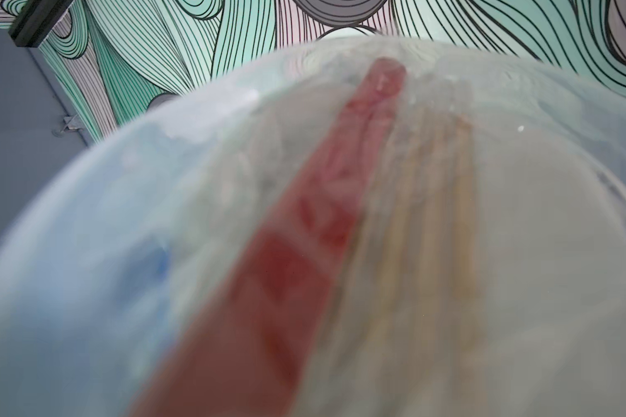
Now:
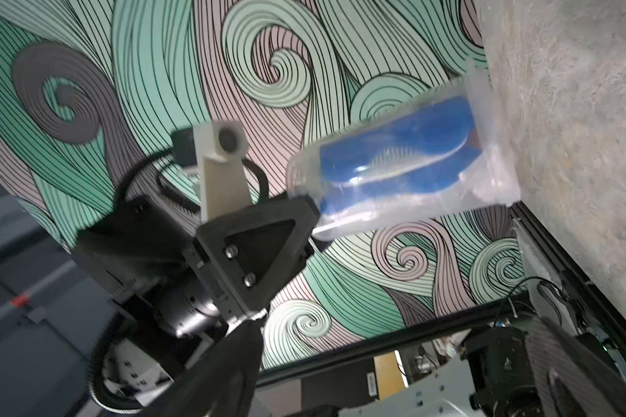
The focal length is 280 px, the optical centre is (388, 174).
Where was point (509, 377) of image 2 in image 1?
out of view
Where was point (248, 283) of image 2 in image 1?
moved
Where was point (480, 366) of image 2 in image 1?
moved
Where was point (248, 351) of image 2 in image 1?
on the gripper
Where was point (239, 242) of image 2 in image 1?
moved
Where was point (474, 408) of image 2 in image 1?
out of view
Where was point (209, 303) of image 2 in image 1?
out of view
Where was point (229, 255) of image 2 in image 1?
out of view
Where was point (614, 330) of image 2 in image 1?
out of view
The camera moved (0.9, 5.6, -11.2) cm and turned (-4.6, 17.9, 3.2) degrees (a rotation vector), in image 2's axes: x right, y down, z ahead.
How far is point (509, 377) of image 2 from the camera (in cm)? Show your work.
Match in image 1: out of view, so can't triangulate
Depth by eye ≈ 29.3 cm
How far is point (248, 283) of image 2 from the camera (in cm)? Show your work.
Match in image 1: it moved, so can't triangulate
Depth by eye ≈ 19.0 cm
